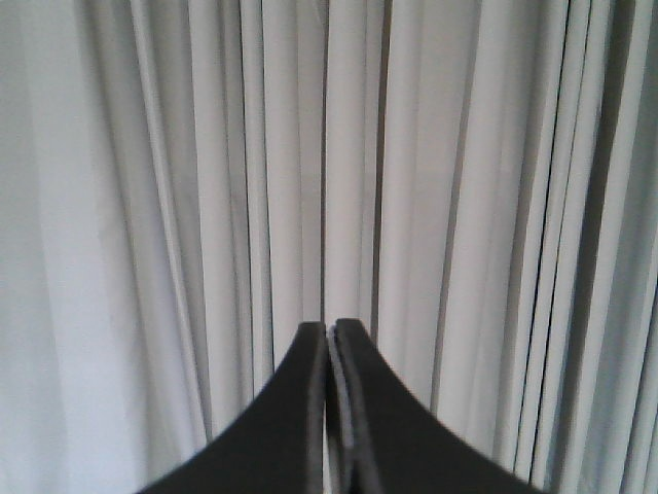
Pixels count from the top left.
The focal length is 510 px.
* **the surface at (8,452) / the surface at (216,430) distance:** 14.9 inches
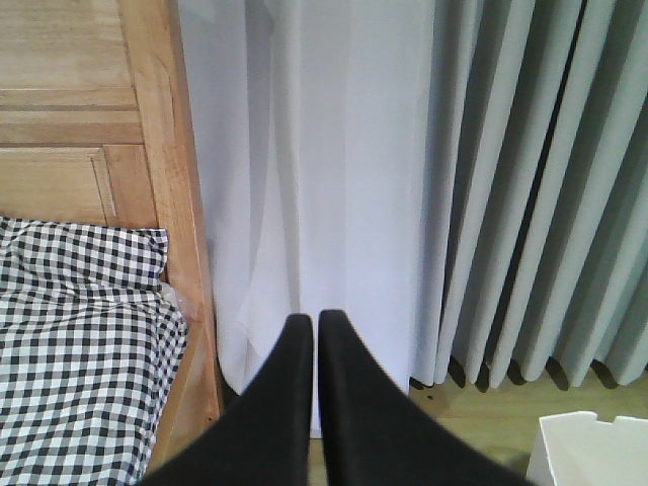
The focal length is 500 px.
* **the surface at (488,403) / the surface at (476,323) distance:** 9.1 inches
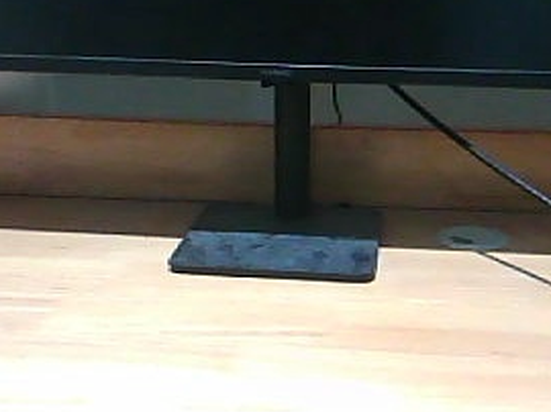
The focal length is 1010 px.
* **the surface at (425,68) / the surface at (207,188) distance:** 11.8 inches
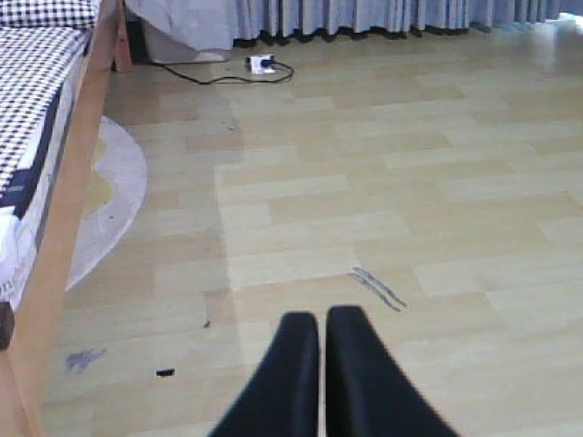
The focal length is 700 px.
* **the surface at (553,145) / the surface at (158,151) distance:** 49.0 inches
